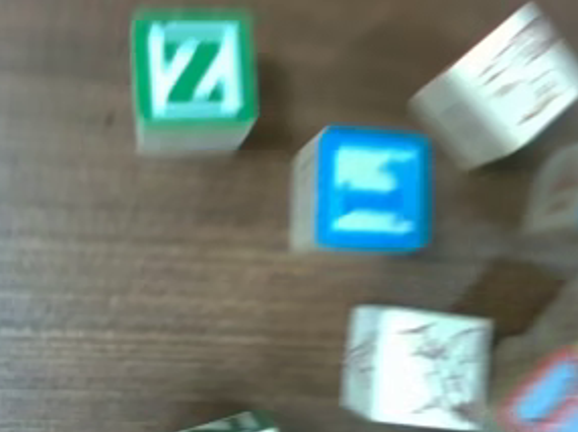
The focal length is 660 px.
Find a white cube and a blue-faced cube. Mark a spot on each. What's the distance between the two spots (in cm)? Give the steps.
White cube: pixel (416, 374), depth ≈ 17.6 cm
Blue-faced cube: pixel (362, 167), depth ≈ 17.5 cm
Difference across the image ≈ 5.7 cm
Depth difference = 17.6 − 17.5 = 0.1 cm
Total distance = √(difference across the image² + depth difference²) = √(5.7² + 0.1²) = 5.7 cm
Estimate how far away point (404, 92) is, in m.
0.213
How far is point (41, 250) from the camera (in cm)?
19.1
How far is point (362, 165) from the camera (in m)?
0.175
